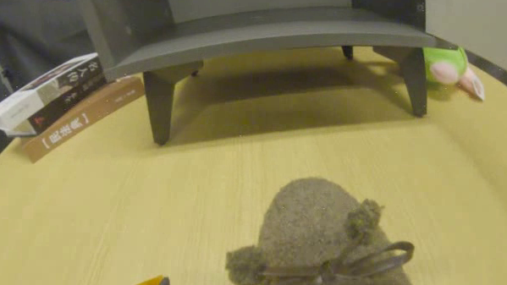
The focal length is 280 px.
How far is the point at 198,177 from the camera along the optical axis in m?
0.283

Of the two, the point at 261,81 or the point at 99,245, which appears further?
the point at 261,81

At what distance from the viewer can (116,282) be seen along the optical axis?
168mm

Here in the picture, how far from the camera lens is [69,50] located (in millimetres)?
659

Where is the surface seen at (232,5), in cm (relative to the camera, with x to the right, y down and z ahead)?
(-3.4, -30.1, 46.6)

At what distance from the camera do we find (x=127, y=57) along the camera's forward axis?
0.289m

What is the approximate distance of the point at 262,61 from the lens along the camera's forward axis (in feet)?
1.971

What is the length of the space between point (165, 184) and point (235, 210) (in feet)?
0.296

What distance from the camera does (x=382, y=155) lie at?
0.934 ft

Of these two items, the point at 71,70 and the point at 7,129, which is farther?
the point at 71,70

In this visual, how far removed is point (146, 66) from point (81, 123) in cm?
26.6

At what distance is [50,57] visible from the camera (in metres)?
0.663

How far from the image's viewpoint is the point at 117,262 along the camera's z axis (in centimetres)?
18.7

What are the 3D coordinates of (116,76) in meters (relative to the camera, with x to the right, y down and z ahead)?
(-0.146, -0.089, 0.273)

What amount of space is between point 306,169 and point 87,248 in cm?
23.0

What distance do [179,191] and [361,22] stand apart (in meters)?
0.317

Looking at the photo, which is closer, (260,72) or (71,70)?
(71,70)
